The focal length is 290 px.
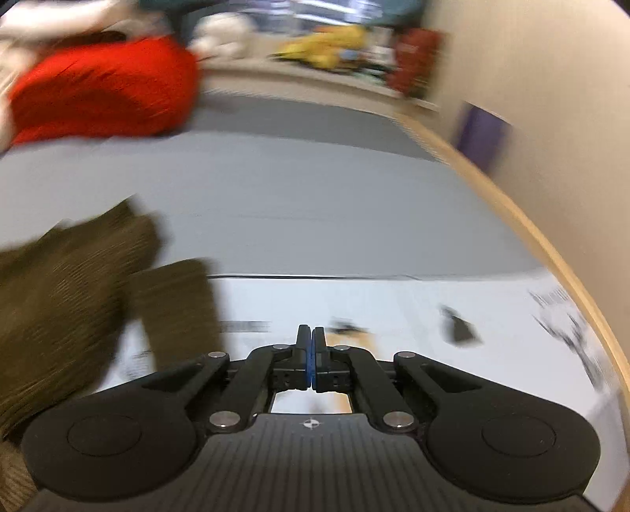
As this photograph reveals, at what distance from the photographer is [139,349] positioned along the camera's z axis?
26.1 centimetres

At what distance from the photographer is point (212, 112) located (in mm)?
816

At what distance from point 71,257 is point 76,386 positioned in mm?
177

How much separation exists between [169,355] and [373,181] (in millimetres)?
571

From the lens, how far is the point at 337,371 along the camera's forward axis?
3.61 inches

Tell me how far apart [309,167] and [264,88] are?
2.434 feet

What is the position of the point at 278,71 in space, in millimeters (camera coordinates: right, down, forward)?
(-152, -820, 1059)

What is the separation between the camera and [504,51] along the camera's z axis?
0.928 metres

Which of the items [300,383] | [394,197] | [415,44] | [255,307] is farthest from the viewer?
[415,44]

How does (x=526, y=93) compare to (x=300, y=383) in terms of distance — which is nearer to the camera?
(x=300, y=383)

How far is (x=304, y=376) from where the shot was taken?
91 mm

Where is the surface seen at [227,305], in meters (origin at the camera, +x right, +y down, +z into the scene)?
(-0.102, 0.048, 0.332)

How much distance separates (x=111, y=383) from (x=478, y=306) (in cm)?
51.6

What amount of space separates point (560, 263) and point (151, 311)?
857 millimetres

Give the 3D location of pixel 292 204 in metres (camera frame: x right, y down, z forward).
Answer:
(-0.038, -0.106, 0.513)

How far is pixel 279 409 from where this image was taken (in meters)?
0.258

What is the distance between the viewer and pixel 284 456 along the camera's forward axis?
46mm

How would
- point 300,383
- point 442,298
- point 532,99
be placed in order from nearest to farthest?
1. point 300,383
2. point 442,298
3. point 532,99

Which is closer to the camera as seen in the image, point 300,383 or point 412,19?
point 300,383

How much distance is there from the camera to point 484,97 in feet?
3.611

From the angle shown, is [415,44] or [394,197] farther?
[415,44]

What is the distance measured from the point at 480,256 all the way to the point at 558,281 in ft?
0.924

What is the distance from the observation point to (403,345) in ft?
1.135
